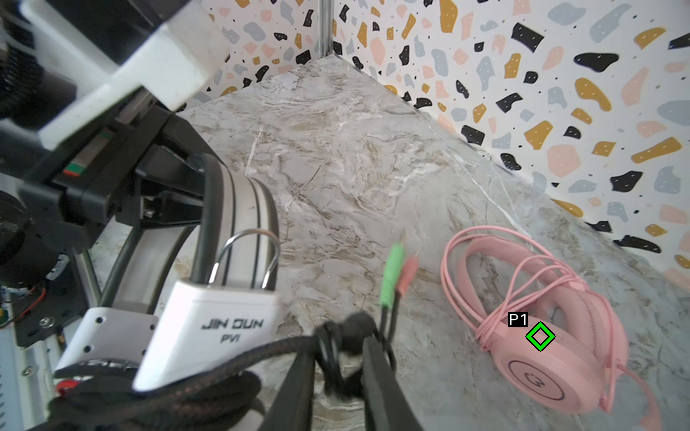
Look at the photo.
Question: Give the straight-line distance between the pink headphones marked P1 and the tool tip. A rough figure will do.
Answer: Estimated at 29 cm.

